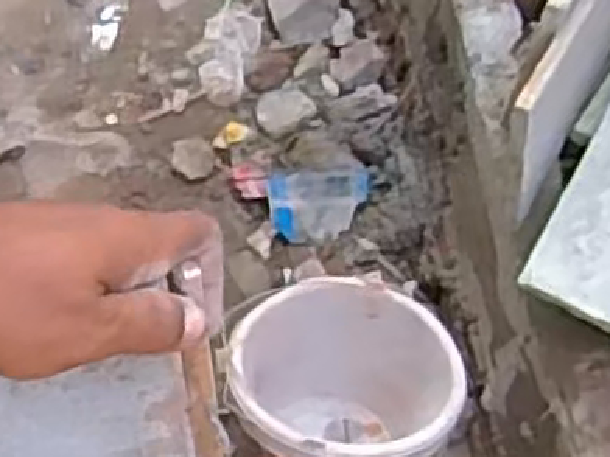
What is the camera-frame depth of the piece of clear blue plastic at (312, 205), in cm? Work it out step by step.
Edge pixels: (266, 194), (370, 194)
Physical span across the line of sight: about 14.2 cm
Span in the image = 370 - 266 = 104 px
Focal length: about 1140 px
Distance = focal length * physical span / span in the image = 1140 * 14.2 / 104 = 155.7 cm
